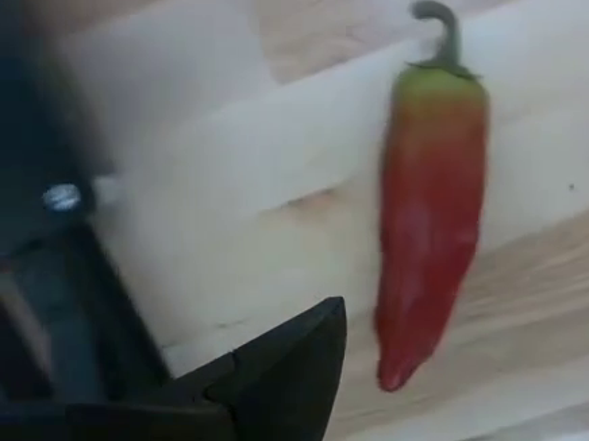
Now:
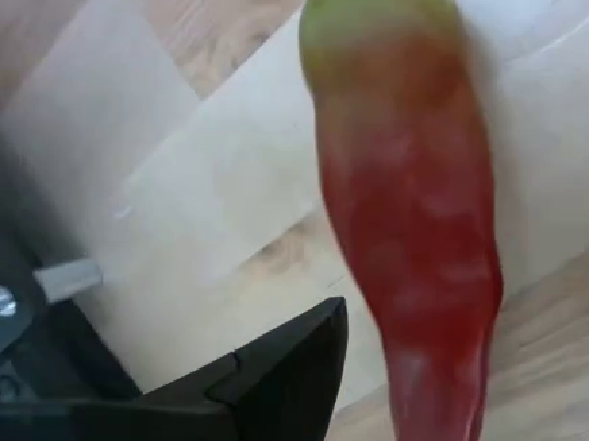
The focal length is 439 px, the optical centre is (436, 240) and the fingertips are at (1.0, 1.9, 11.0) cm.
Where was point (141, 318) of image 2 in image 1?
[153, 235]
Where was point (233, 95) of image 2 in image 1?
[307, 89]
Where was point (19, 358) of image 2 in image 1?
[37, 251]
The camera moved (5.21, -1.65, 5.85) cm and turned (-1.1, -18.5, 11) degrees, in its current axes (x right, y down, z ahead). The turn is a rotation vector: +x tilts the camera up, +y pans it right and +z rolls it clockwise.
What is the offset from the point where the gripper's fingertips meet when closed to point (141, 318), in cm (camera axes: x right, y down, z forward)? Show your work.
Same point in image 1: (153, 235)
Lens distortion: small
Without the rotation = (153, 235) rotated by (1.1, 18.5, -11) degrees = (326, 262)
Disparity in x = 326 - 141 = 185 px
Pixels from centre = 326 - 436 = -110 px
Depth = (focal length * move right - pixels from centre * move ahead) / disparity = (439 * 5.21 - (-110) * 5.85) / 185 = (2287.19 - (-643.5)) / 185 = 2930.69 / 185 = 15.8 cm
Right of the camera: about -10.8 cm
Down from the camera: about 2.9 cm
Offset = (right, down, depth) - fingertips = (-10.8, 2.9, 15.8) - (1.0, 1.9, 11.0) = (-11.8, 1.0, 4.8) cm
Between the fingers? no
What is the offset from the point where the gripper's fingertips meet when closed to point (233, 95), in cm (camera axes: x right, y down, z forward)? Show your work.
Same point in image 1: (307, 89)
Lens distortion: small
Without the rotation = (307, 89) rotated by (1.1, 18.5, -11) degrees = (425, 100)
Disparity in x = 425 - 233 = 192 px
Pixels from centre = 425 - 436 = -11 px
Depth = (focal length * move right - pixels from centre * move ahead) / disparity = (439 * 5.21 - (-11) * 5.85) / 192 = (2287.19 - (-64.35)) / 192 = 2351.54 / 192 = 12.2 cm
Right of the camera = (x - centre x) * depth / focal length = (233 - 436) * 12.2 / 439 = -5.6 cm
Down from the camera = (y - centre y) * depth / focal length = (95 - 240) * 12.2 / 439 = -4.0 cm
Offset = (right, down, depth) - fingertips = (-5.6, -4.0, 12.2) - (1.0, 1.9, 11.0) = (-6.6, -5.9, 1.2) cm
Between the fingers? no
